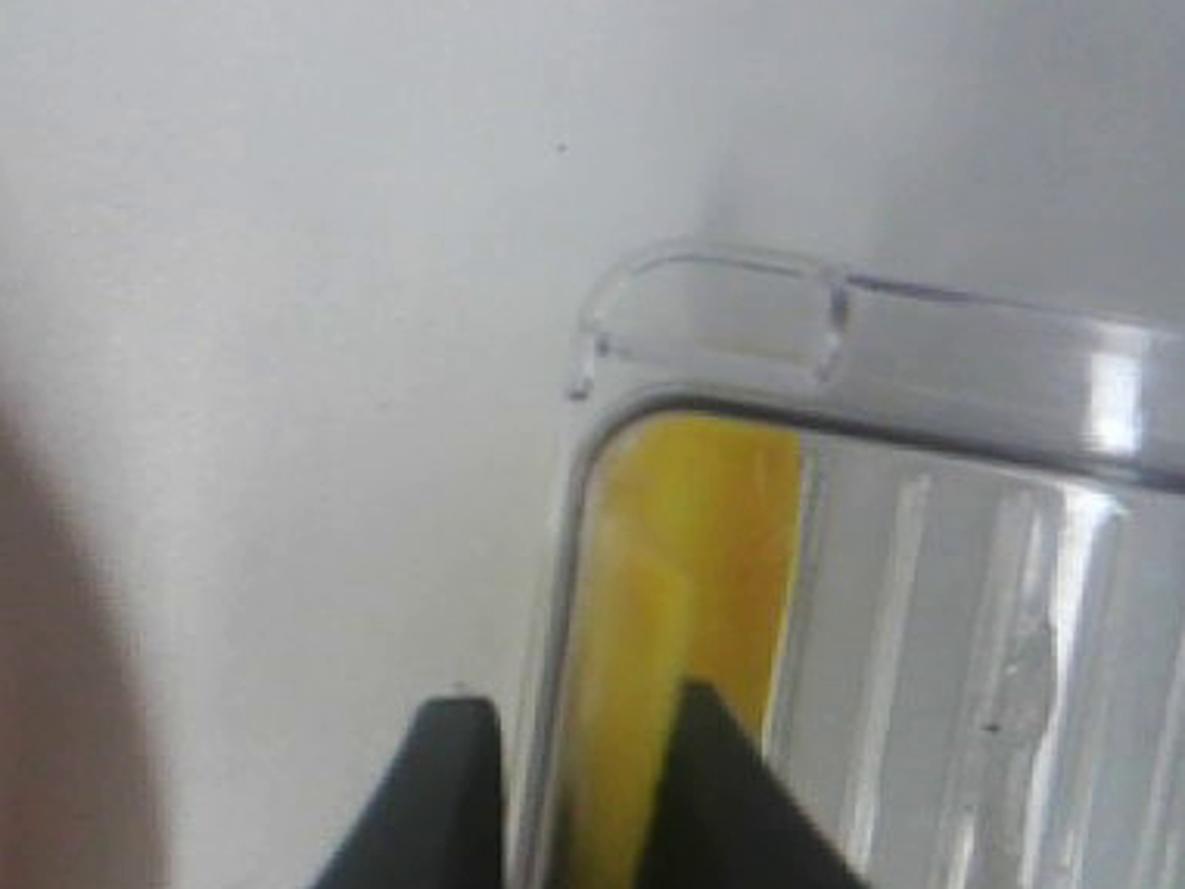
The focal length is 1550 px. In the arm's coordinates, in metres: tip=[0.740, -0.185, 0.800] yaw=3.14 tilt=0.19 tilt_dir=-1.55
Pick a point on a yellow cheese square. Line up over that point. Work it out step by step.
Yellow cheese square: at (707, 533)
Going straight down, the gripper lands at: (534, 582)
Offset right in the image ≈ 0.019 m
Offset up in the image ≈ 0.007 m
Image right, in the arm's axes = (cos(yaw), sin(yaw)) = (cos(3.14), sin(3.14)) = (-1.000, 0.002)
Image up, in the arm's axes = (-sin(yaw), cos(yaw)) = (-0.002, -1.000)
Move = offset right × image right + offset up × image up = 0.019 × (-1.000, 0.002) + 0.007 × (-0.002, -1.000) = (-0.019, -0.007) m
New position = tip + move = (0.740, -0.185) + (-0.019, -0.007) = (0.721, -0.192) m
Length of the move = √((-0.019)² + (-0.007)²) = 0.02025 m
Lined up before the move (within 0.02 m)? 0.02025 ≥ 0.02, so no
